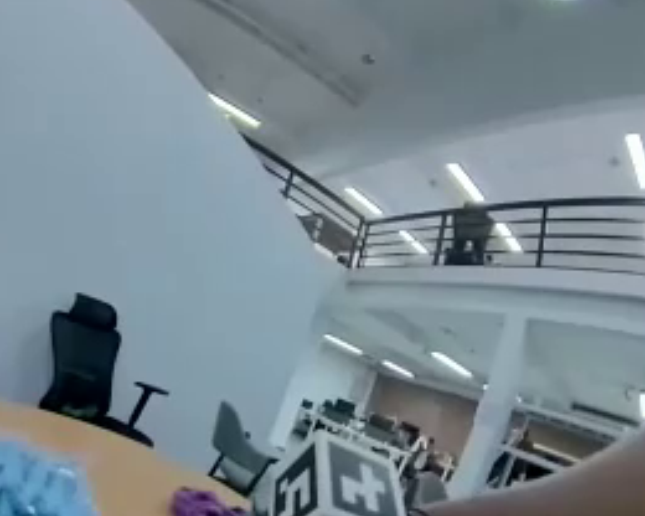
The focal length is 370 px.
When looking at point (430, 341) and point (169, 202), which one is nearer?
point (169, 202)

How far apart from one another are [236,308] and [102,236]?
1.152 meters

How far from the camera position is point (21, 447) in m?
0.352

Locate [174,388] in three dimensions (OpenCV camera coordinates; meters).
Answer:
(-0.984, 0.886, 2.344)

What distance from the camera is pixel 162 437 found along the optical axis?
87.51 inches

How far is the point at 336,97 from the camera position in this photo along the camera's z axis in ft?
16.062

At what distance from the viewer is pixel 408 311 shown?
4.880 meters

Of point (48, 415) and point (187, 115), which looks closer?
point (48, 415)

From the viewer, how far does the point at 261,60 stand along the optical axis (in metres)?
4.552

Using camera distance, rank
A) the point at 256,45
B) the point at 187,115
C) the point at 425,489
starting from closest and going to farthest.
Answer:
the point at 425,489 < the point at 187,115 < the point at 256,45

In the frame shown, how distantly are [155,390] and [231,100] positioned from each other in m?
4.040

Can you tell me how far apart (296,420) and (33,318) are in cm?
457.5

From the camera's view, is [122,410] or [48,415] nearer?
[48,415]

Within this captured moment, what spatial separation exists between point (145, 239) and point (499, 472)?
3.925m

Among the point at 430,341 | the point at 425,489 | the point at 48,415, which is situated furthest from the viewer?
the point at 430,341

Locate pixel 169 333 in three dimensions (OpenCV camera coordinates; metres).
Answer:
(-1.004, 0.487, 2.356)

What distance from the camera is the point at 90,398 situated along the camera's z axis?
1684mm

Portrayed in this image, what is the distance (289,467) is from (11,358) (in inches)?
85.15

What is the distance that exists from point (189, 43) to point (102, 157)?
9.602ft

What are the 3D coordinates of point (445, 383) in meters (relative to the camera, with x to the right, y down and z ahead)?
(1.994, 1.830, 5.952)

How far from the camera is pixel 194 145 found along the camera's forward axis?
2.642m

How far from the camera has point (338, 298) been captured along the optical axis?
210.15 inches

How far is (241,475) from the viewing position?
174.3cm
